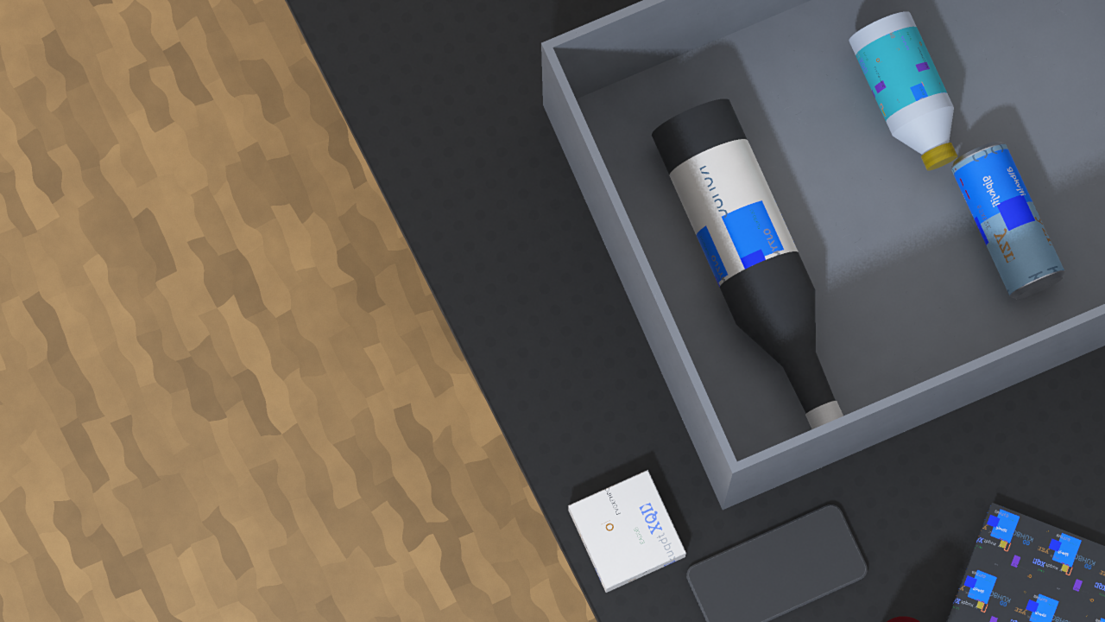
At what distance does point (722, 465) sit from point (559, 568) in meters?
0.898

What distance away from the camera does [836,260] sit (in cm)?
351.4

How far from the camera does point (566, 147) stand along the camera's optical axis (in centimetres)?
349.1

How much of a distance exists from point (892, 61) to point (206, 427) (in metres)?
1.047

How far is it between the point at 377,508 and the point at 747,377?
80.3 cm

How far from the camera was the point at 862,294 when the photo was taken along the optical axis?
350.8 cm

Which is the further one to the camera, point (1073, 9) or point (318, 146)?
point (318, 146)

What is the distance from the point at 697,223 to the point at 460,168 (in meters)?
0.226

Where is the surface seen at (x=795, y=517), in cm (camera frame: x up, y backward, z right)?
(-18.2, -347.4, 21.4)

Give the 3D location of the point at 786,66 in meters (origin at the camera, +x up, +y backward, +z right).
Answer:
(0.220, -3.548, 0.211)

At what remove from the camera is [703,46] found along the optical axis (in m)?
3.551

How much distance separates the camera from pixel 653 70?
3.547 m

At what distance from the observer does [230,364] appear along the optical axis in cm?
422.6

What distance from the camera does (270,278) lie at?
13.923 ft

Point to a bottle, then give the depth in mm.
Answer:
[748,244], 3440 mm

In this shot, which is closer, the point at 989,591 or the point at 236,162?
the point at 989,591

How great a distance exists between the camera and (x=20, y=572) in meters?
4.185
